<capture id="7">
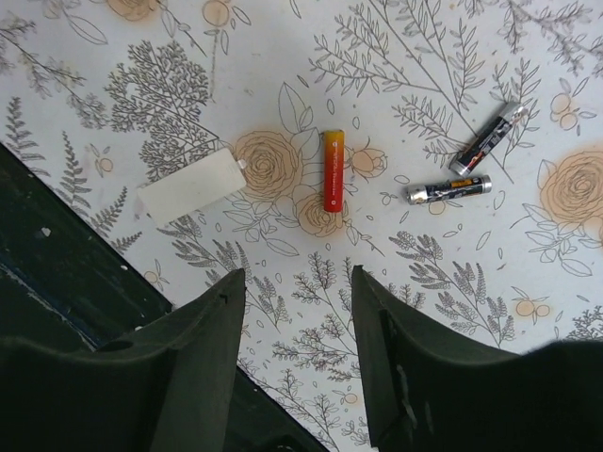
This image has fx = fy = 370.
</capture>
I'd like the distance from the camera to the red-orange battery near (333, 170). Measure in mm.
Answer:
Approx. 193 mm
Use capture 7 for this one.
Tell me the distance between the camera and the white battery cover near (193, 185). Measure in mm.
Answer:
Approx. 206 mm
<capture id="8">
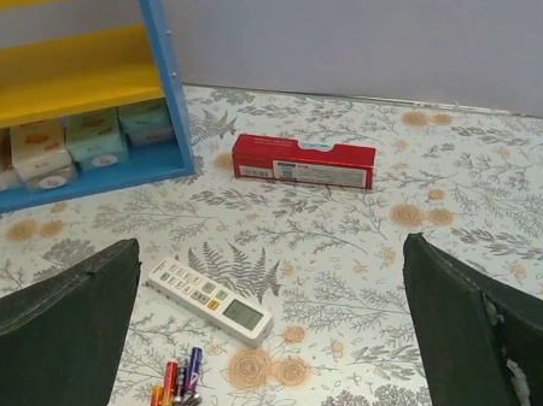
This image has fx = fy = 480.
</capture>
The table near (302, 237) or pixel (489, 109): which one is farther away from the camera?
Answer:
Pixel (489, 109)
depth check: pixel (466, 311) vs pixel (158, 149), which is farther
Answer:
Pixel (158, 149)
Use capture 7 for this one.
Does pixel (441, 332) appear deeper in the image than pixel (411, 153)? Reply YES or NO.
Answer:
NO
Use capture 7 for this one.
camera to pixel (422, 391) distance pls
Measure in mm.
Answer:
Approx. 62 mm
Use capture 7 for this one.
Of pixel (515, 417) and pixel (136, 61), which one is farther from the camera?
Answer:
Pixel (136, 61)
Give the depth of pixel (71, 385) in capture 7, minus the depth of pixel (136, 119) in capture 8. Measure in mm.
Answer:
-627 mm
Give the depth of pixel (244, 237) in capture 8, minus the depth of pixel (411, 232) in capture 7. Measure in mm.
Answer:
369 mm
